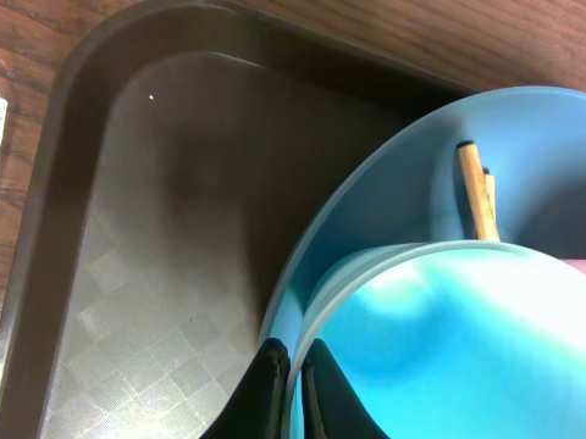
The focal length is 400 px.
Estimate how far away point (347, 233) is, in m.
0.16
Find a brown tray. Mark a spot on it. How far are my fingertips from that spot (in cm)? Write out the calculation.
Where the fingertips would meet: pixel (284, 360), depth ≈ 9.5 cm
Brown tray: pixel (221, 110), depth ≈ 14.8 cm
Ahead = object depth − fingertip depth = 14.8 − 9.5 = 5.3 cm
Right of the fingertips ≈ -2.4 cm
Down from the fingertips ≈ -7.5 cm
Distance = √(ahead² + right² + down²) = √(5.3² + (-2.4)² + (-7.5)²) = 9.5 cm
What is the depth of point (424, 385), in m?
0.14
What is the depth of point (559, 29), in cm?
19.1
